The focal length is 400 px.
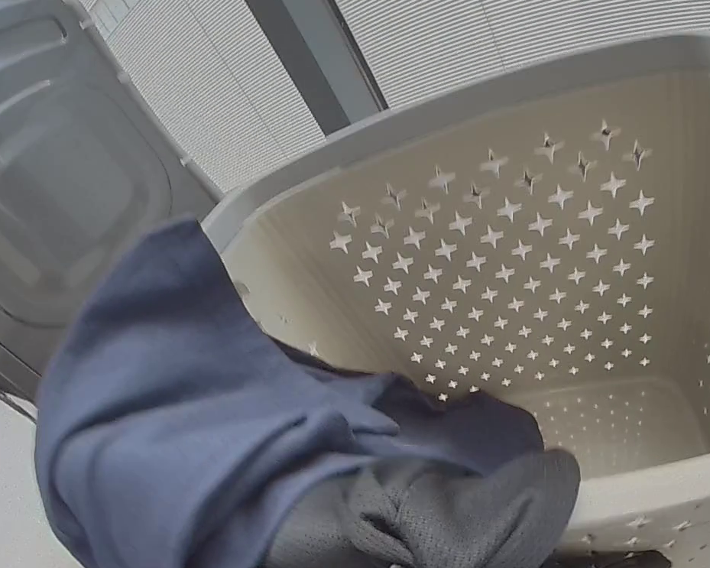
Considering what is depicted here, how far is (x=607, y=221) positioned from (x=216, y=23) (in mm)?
915

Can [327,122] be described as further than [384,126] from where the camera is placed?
Yes

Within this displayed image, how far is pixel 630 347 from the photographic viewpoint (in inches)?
13.36

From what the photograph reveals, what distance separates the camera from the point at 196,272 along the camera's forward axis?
0.241 m

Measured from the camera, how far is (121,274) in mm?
225

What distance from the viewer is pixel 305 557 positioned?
0.085m

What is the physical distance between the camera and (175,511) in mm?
105

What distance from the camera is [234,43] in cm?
83.8

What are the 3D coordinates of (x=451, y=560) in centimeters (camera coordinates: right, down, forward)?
(1.8, 5.5, 6.5)

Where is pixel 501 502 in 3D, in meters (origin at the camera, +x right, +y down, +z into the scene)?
(0.031, 0.047, 0.074)

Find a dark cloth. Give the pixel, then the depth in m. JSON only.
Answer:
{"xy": [458, 517], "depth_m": 0.074}

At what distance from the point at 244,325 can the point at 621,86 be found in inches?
11.15

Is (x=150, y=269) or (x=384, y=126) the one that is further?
(x=384, y=126)

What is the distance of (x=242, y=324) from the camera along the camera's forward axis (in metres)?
0.251

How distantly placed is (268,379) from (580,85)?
0.264m

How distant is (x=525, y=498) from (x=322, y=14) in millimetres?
855

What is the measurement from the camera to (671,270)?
26.3 centimetres

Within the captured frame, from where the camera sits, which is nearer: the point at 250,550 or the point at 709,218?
the point at 250,550
